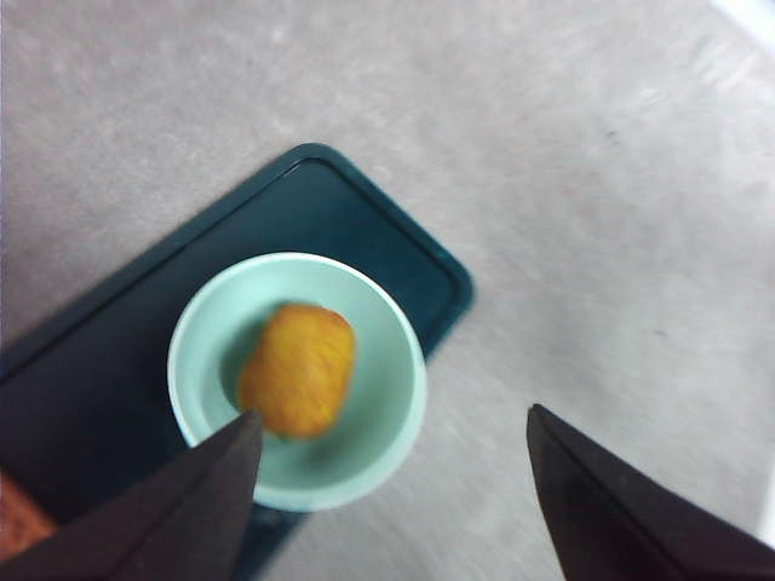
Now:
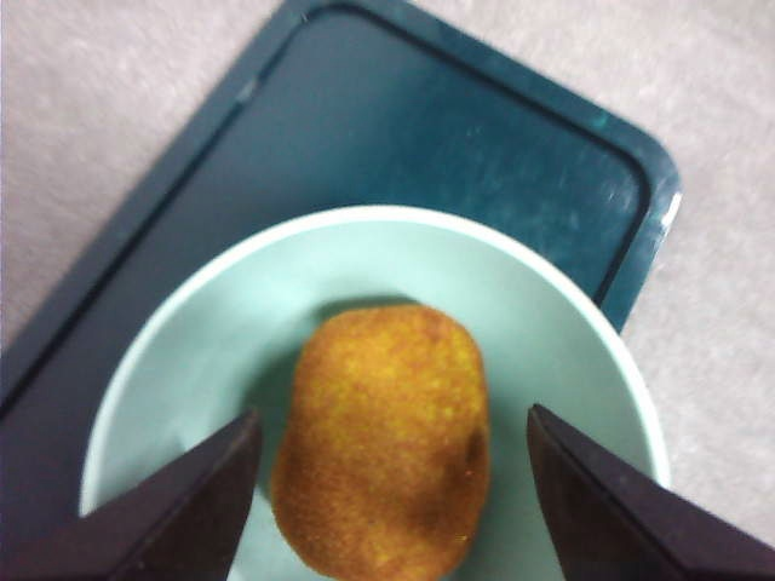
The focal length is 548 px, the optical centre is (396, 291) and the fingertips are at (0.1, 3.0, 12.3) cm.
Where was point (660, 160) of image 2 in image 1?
[468, 282]
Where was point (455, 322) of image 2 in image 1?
[347, 322]
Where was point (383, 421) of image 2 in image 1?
[307, 352]
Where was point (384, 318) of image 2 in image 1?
[314, 310]
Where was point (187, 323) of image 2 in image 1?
[221, 293]
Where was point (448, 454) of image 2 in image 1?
[333, 374]
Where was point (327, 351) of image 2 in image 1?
[285, 316]
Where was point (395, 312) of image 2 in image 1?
[319, 309]
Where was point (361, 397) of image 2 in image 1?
[298, 339]
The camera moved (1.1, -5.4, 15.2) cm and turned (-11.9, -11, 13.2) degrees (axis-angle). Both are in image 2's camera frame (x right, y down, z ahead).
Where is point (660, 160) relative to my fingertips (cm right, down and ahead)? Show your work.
Same point in image 1: (468, 282)
Lens distortion: small
Corrected for the turn = (468, 282) rotated by (11.9, 11, -13.2) degrees = (564, 133)
Shift in x = 564 - 660 = -96 px
Pixels from centre = 564 - 396 = 168 px
Depth = (focal length · move right - pixels from centre · move ahead) / shift = (548 · 1.1 - 168 · 15.2) / (-96) = (602.8 - 2553.6) / (-96) = -1950.8 / (-96) = 20.3 cm
Right of the camera = (x - centre x) · depth / focal length = (660 - 396) · 20.3 / 548 = 9.8 cm
Down from the camera = (y - centre y) · depth / focal length = (160 - 291) · 20.3 / 548 = -4.9 cm
Offset = (right, down, depth) - fingertips = (9.8, -4.9, 20.3) - (0.1, 3.0, 12.3) = (9.7, -7.9, 8.0) cm
If I closed now, would that point be between the fingertips? no
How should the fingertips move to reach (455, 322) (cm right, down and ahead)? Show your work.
Same point in image 1: (347, 322)
Lens distortion: small
Corrected for the turn = (347, 322) rotated by (11.9, 11, -13.2) degrees = (447, 206)
Shift in y = 206 - 322 = -116 px
Pixels from centre = 206 - 291 = -85 px
Depth = (focal length · move down - pixels from centre · move ahead) / shift = (548 · (-5.4) - (-85) · 15.2) / (-116) = (-2959.2 - (-1292)) / (-116) = -1667.2 / (-116) = 14.4 cm
Right of the camera = (x - centre x) · depth / focal length = (455 - 396) · 14.4 / 548 = 1.6 cm
Down from the camera = (y - centre y) · depth / focal length = (322 - 291) · 14.4 / 548 = 0.8 cm
Offset = (right, down, depth) - fingertips = (1.6, 0.8, 14.4) - (0.1, 3.0, 12.3) = (1.5, -2.2, 2.1) cm
If I closed now, would that point be between the fingertips? no
